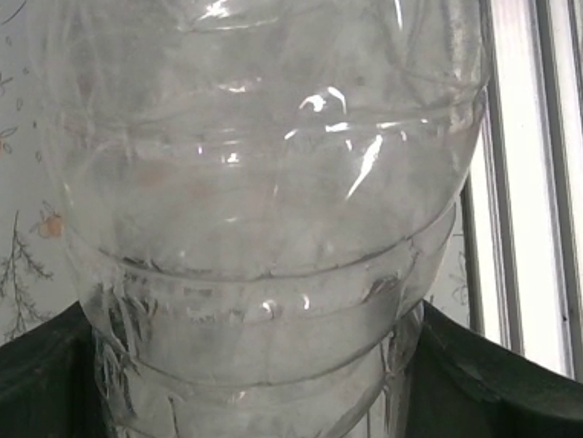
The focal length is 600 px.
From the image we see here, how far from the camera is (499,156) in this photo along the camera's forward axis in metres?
0.31

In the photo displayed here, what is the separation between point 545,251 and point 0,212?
0.957 ft

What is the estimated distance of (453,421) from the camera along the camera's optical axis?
0.08 metres

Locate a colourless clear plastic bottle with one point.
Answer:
[253, 147]

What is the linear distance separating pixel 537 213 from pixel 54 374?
27.8 cm

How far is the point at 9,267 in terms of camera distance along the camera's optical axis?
0.32 m

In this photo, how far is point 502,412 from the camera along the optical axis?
0.07 metres

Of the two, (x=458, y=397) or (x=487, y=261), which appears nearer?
(x=458, y=397)

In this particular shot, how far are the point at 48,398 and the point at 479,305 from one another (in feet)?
0.86

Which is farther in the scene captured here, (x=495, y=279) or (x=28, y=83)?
(x=28, y=83)

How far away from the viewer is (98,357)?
0.10 m

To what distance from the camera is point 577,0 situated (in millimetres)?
317

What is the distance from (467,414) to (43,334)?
0.07 m

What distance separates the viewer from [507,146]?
31.4cm

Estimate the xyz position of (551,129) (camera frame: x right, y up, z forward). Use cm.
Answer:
(13.3, 4.6, 31.3)

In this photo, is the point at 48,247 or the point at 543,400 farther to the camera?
the point at 48,247

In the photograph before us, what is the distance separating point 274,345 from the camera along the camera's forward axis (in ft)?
0.24

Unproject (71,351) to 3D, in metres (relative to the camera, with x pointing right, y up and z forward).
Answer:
(-0.035, -0.021, 0.093)
